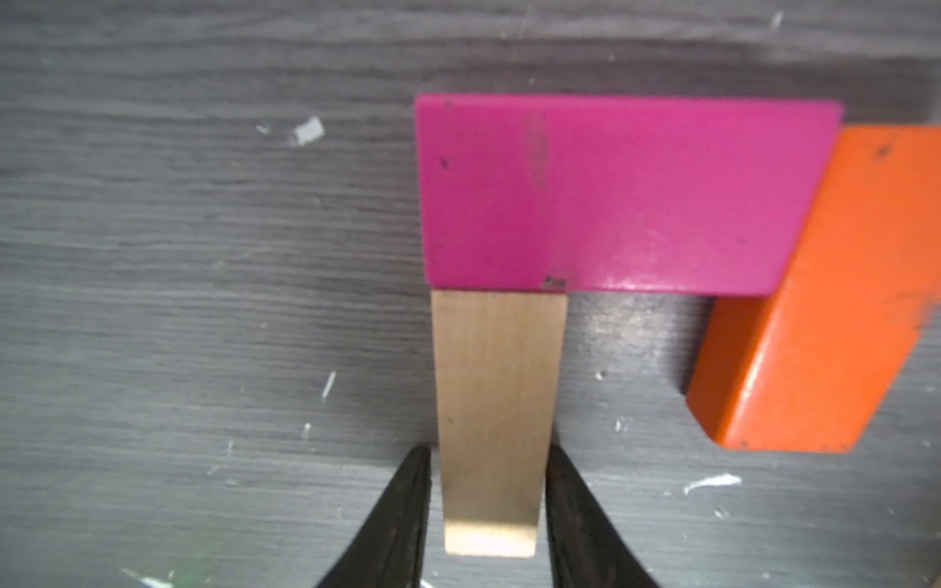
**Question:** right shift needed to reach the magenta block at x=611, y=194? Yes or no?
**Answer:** yes

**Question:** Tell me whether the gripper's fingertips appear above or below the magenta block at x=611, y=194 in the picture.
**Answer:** below

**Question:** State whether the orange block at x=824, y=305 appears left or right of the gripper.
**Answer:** right

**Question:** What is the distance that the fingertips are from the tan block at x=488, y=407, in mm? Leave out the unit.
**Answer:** 41

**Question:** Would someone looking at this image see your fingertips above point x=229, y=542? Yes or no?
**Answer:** yes

